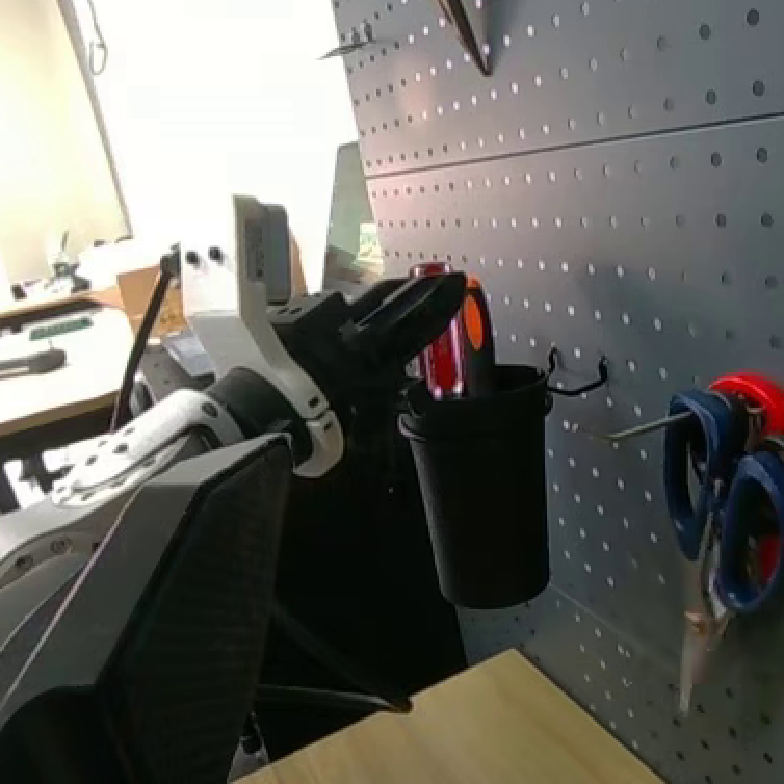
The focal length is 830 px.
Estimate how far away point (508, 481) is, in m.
0.405
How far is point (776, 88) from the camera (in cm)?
27.9
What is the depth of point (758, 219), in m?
0.302
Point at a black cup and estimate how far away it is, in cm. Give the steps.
Position in the image: (466, 504)
Endpoints: (421, 487), (545, 487)
Span in pixels = 545 - 421 = 124 px
True span ≈ 6.3 cm
Depth = focal length · true span / span in pixels = 830 · 6.3 / 124 = 42.2 cm
